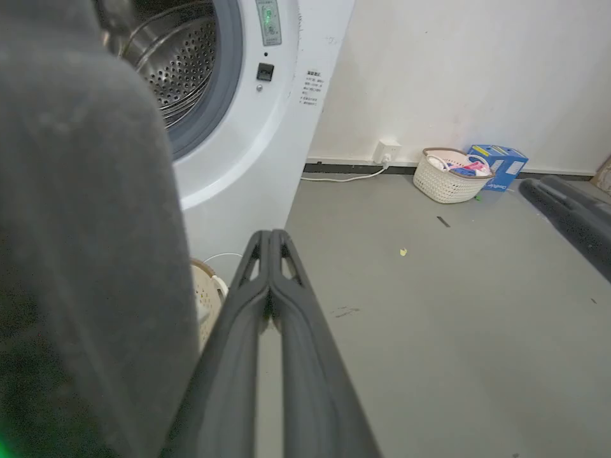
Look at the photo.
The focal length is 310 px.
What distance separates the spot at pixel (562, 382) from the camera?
31.2 inches
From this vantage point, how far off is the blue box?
59.0 inches
